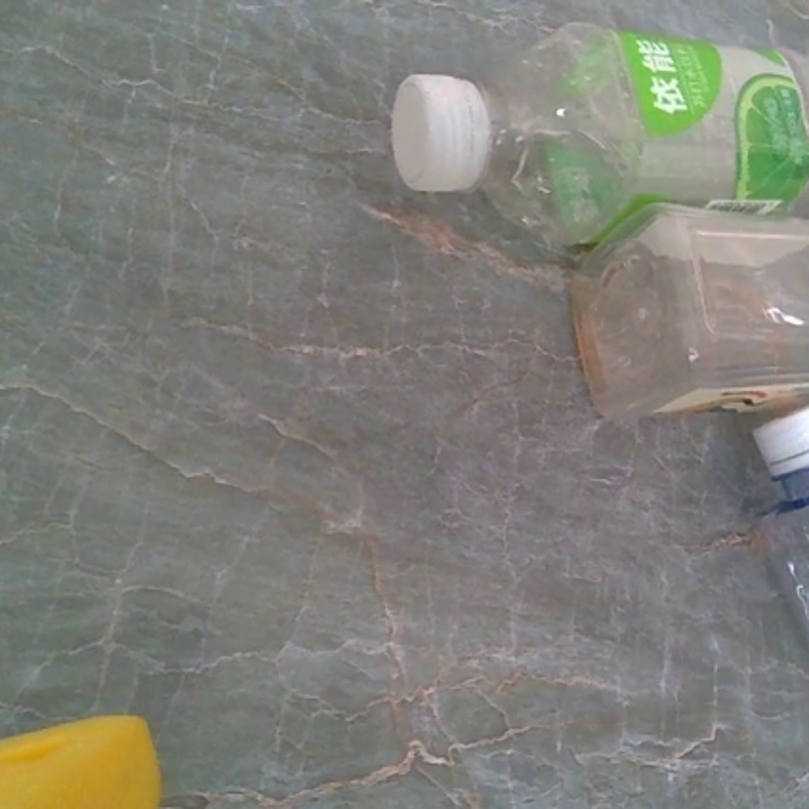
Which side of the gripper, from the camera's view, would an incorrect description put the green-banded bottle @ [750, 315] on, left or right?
Left

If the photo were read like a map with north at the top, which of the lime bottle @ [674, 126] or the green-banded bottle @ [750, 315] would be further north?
The lime bottle

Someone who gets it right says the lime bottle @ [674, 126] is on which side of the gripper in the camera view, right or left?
Right

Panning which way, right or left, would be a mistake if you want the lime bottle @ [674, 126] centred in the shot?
Left

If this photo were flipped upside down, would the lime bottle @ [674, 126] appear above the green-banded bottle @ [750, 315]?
No

